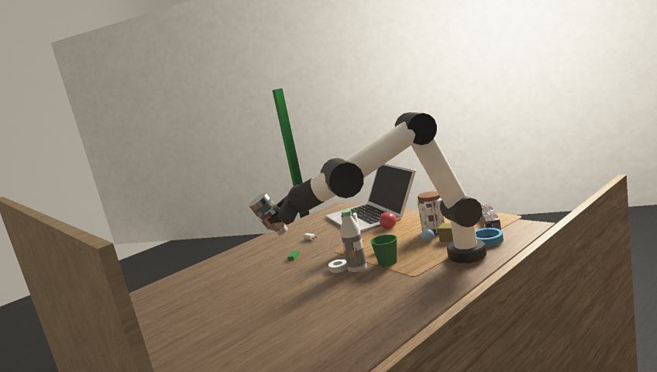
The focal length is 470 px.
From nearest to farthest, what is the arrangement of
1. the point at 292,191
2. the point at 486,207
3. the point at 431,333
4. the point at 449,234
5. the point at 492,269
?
the point at 431,333, the point at 292,191, the point at 492,269, the point at 449,234, the point at 486,207

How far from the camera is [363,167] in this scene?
3.754ft

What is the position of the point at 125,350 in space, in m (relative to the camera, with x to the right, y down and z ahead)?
(-0.285, 0.231, 0.664)

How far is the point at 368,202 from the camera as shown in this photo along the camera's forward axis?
6.951ft

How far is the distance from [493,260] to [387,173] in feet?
2.481

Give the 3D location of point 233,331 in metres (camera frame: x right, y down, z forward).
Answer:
(-0.249, 0.382, 1.243)

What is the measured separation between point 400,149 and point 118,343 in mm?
793

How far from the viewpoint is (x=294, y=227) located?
6.669ft

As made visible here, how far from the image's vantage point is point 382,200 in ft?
6.578

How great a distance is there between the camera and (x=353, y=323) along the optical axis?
3.808 feet

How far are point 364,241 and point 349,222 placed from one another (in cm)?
28.4

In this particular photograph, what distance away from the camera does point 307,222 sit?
207.2 cm

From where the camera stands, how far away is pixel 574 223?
43.79 inches

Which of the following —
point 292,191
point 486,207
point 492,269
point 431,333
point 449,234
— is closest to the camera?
point 431,333

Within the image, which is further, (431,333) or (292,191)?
(292,191)

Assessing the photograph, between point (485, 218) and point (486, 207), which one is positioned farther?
point (486, 207)

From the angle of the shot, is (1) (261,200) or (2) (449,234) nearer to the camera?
(1) (261,200)

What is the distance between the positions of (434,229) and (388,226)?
0.199m

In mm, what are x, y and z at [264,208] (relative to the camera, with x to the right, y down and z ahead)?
(-163, 58, 1204)

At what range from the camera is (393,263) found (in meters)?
1.446

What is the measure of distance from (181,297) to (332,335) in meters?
0.636

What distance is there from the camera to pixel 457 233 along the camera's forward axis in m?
1.366

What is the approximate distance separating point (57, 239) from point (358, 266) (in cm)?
86.2
